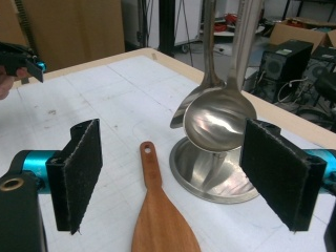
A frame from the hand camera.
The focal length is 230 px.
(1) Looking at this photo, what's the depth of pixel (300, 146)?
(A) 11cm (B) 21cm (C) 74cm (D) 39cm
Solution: D
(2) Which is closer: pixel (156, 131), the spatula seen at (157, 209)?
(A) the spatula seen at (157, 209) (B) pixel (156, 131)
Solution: A
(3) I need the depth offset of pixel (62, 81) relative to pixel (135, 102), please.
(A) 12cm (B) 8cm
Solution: B
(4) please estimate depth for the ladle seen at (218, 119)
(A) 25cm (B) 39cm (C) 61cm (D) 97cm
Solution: A
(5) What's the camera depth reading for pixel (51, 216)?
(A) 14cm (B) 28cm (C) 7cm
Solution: B
